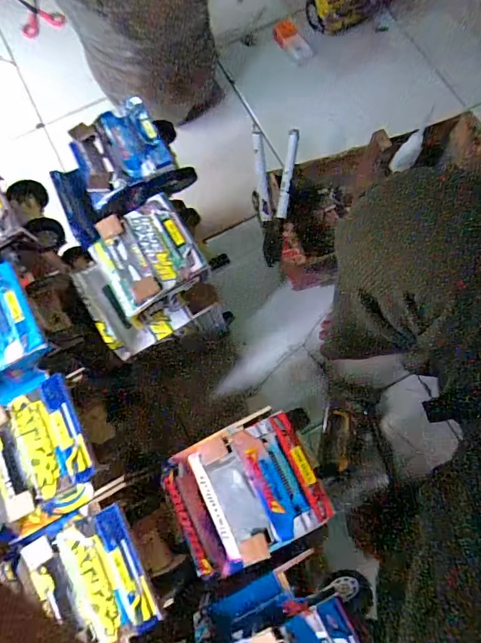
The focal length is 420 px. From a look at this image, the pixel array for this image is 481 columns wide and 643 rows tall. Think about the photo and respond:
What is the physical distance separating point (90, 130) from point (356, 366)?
21.08 inches

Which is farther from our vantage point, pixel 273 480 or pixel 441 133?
pixel 441 133

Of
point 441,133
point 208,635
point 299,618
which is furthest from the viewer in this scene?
point 441,133

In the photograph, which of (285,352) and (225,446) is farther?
(285,352)

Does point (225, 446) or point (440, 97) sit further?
point (440, 97)

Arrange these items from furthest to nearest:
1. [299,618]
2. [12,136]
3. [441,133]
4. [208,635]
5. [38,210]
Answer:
1. [12,136]
2. [441,133]
3. [38,210]
4. [208,635]
5. [299,618]

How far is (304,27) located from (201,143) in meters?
0.308

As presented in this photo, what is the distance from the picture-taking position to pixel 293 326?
0.745m

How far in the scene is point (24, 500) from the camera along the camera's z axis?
0.378 metres

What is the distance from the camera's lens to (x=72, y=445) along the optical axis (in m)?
0.387

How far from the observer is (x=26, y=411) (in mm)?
403

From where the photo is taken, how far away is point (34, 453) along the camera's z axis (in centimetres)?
39.4

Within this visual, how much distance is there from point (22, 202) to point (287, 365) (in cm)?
47.5

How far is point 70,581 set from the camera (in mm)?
369

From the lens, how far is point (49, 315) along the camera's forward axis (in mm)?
462

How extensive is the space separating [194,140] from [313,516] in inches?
29.10

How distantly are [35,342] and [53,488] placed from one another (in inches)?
5.45

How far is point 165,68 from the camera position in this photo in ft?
2.286

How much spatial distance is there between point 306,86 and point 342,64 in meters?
0.085

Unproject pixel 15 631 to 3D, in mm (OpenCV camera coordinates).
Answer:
(-104, 143, 198)

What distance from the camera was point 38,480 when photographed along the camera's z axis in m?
0.386

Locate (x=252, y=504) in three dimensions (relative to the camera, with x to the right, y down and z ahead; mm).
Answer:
(11, 168, 386)

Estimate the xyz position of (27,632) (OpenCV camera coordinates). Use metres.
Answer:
(-0.099, 0.145, 0.200)
